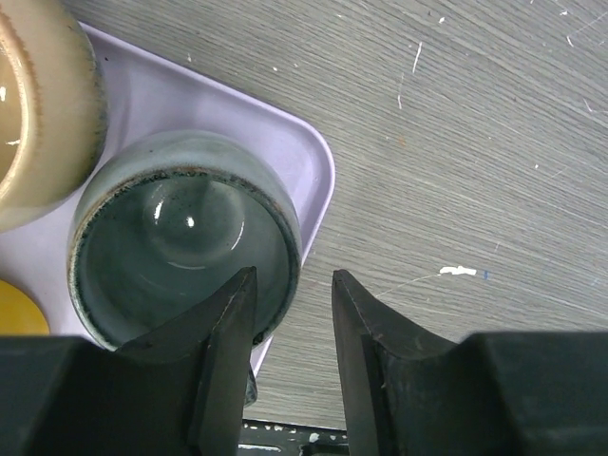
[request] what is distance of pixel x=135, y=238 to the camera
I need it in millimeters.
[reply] 181
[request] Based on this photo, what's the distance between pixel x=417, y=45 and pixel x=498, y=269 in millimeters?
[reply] 173
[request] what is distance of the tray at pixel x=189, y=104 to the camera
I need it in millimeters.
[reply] 194
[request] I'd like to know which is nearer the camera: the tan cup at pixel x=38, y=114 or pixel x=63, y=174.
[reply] tan cup at pixel x=38, y=114
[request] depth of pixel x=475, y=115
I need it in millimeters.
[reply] 239
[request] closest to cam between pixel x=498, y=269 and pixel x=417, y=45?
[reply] pixel x=417, y=45
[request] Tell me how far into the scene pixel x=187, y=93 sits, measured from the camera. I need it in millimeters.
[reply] 192
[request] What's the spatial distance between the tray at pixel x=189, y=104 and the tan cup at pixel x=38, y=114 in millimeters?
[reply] 95
